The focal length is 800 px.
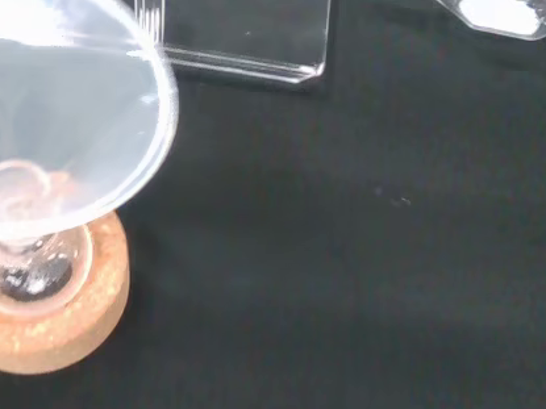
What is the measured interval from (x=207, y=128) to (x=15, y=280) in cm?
12.8

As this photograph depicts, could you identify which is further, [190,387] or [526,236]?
[526,236]

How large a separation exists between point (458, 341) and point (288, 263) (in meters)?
0.085

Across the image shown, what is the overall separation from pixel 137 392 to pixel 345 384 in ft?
0.301

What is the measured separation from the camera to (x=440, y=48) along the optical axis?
0.442 m

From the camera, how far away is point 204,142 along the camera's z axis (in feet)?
1.326

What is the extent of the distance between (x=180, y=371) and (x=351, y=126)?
15.3cm

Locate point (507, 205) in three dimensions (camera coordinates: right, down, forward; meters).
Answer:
(0.115, 0.000, 0.402)

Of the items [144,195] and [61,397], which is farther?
[144,195]

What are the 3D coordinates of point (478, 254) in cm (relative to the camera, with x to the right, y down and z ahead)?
(9.9, 2.4, 39.3)

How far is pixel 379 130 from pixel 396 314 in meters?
0.099

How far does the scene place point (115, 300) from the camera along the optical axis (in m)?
0.342

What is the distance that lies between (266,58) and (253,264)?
0.122 metres

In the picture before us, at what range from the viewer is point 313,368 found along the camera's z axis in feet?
1.194

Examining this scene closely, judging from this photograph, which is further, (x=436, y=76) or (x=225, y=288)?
(x=436, y=76)

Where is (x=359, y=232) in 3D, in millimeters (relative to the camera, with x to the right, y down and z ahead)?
(42, 13, 392)

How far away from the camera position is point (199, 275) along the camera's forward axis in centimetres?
37.4

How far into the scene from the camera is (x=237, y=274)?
0.376 meters

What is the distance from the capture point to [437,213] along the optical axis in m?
0.399

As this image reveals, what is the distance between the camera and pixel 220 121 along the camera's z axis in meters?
0.411

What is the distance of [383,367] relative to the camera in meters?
0.368
